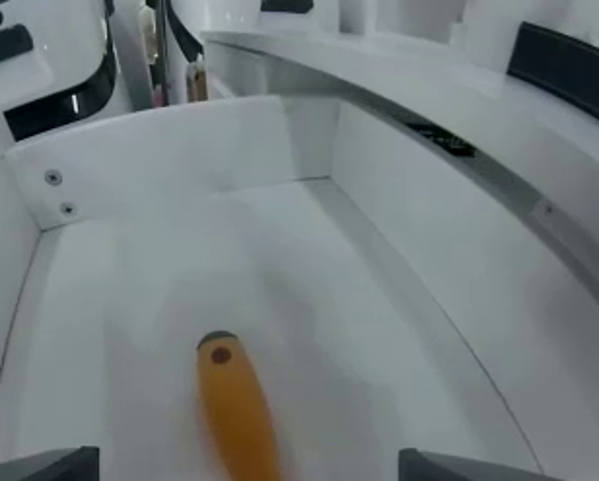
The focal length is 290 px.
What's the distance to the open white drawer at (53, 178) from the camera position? Around 7.8 in
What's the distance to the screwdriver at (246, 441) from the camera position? Around 3.8 in
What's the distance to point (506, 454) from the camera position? Around 4.5 in
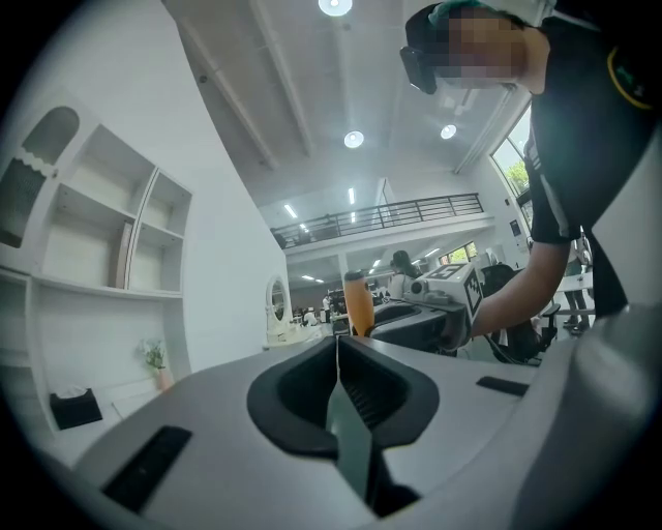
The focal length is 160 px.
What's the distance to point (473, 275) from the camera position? Around 6.8 in
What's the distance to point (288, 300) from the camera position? Around 95.8 in
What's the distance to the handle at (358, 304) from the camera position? Around 5.8 in
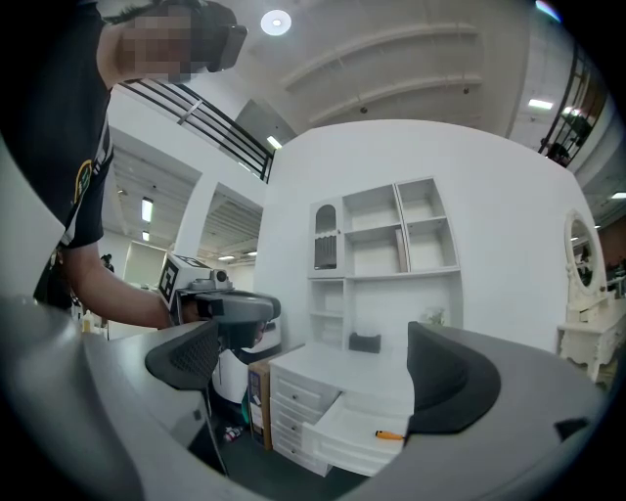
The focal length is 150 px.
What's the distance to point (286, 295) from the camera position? Around 56.4 in
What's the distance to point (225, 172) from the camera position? Around 58.9 in
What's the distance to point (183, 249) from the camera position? Around 43.6 in
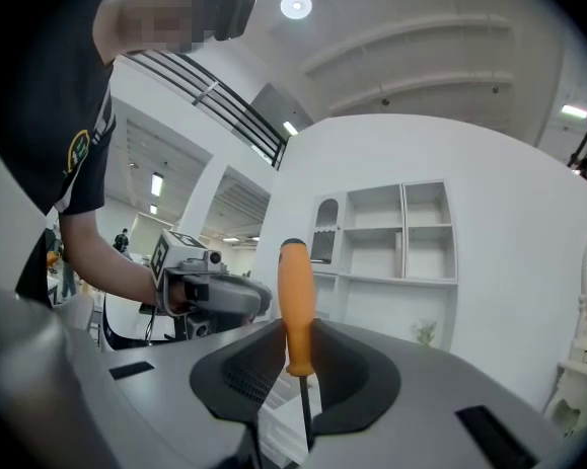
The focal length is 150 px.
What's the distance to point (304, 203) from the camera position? Around 65.7 in
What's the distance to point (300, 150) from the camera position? Around 84.5 in
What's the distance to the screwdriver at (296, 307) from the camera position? Around 4.0 in
